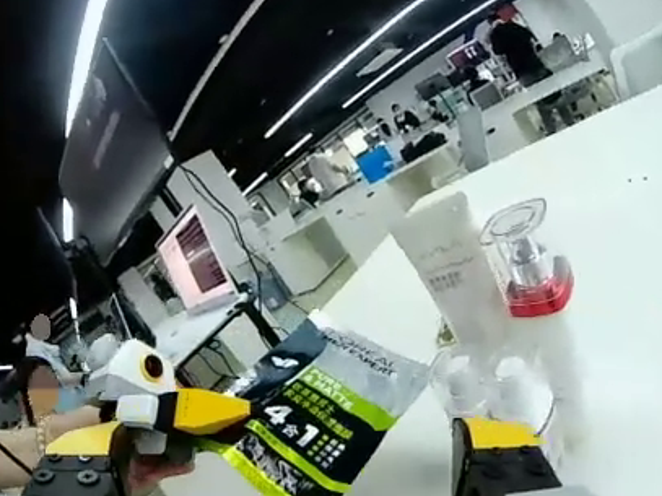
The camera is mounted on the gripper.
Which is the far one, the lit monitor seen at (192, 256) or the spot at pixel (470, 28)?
spot at pixel (470, 28)

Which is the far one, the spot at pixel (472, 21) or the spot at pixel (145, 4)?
spot at pixel (472, 21)

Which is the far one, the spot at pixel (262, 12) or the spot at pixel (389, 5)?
spot at pixel (389, 5)

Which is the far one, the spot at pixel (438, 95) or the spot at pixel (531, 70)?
spot at pixel (438, 95)

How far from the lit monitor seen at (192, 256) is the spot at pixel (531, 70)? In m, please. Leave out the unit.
4.22

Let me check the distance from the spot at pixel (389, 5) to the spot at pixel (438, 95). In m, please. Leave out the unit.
1.74

